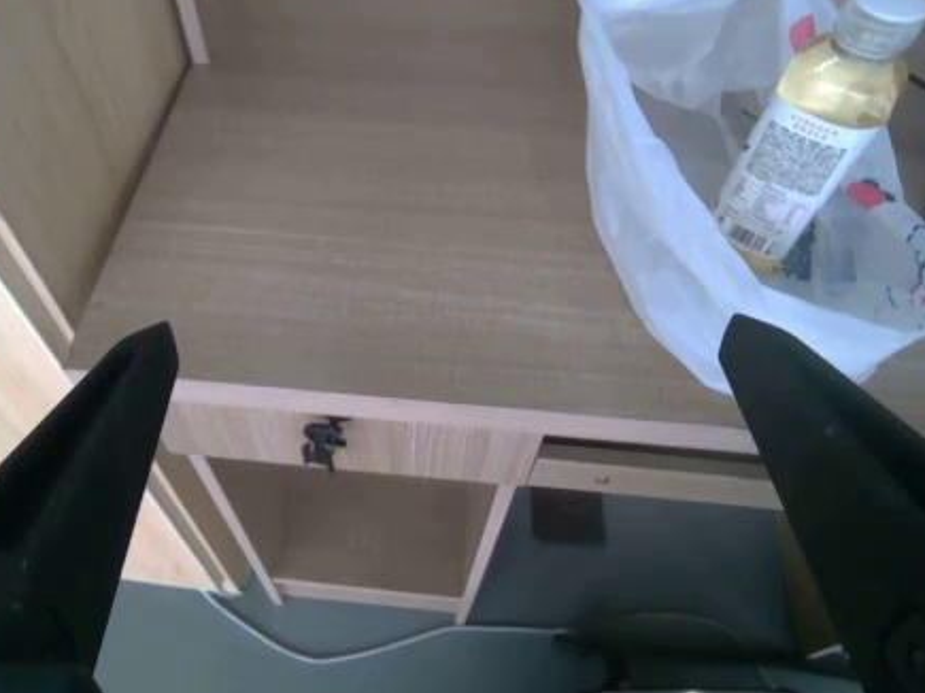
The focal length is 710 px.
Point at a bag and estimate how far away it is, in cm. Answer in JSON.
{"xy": [694, 41], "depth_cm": 54.4}
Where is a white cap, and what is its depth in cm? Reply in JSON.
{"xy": [883, 13], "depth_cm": 36.2}
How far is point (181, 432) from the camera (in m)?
0.546
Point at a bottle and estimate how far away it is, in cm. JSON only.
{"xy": [845, 75], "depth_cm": 38.7}
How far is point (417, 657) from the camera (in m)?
1.037
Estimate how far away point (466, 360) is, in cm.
45.3
